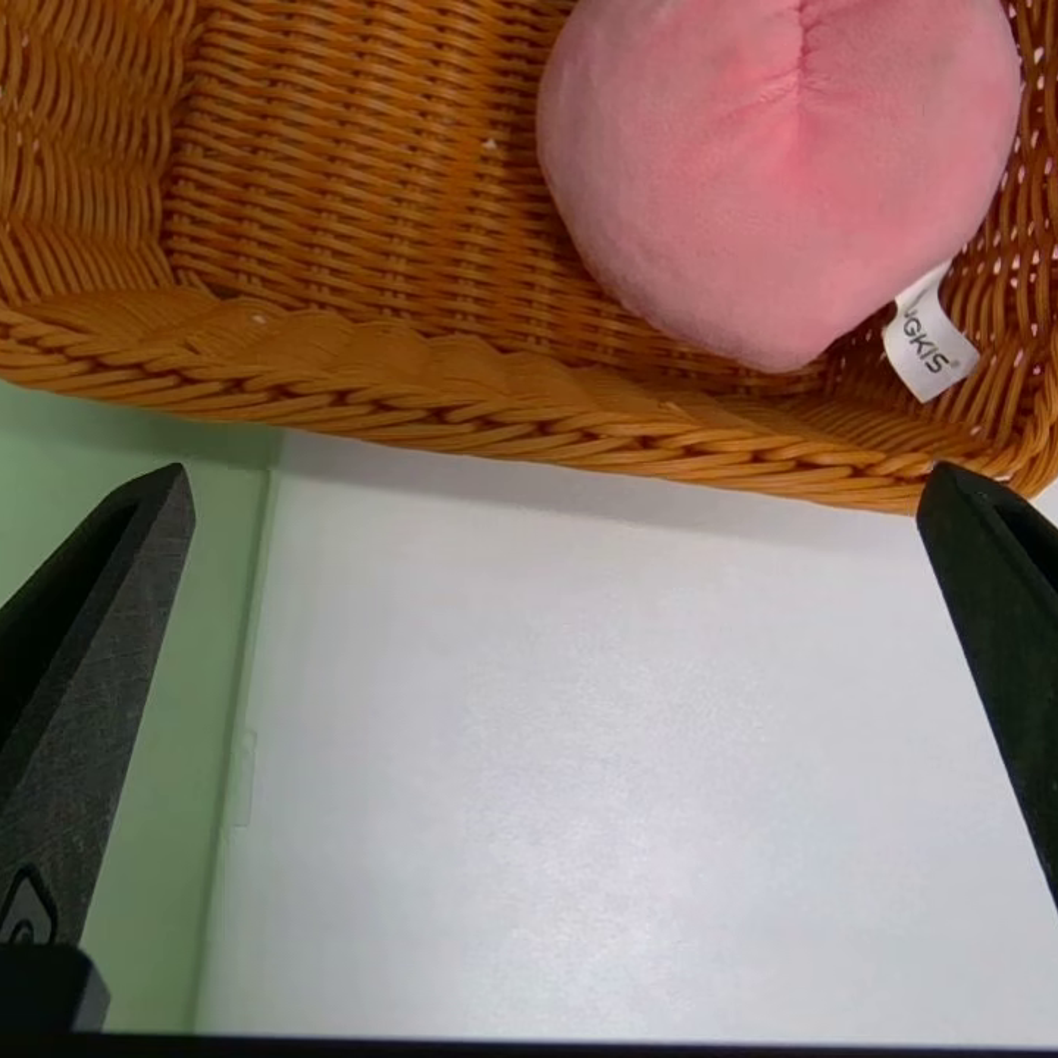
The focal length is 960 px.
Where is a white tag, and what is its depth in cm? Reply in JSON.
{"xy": [929, 338], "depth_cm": 26.6}
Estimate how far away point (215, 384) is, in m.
0.223
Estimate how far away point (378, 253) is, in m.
0.303
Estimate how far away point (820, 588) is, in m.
0.328
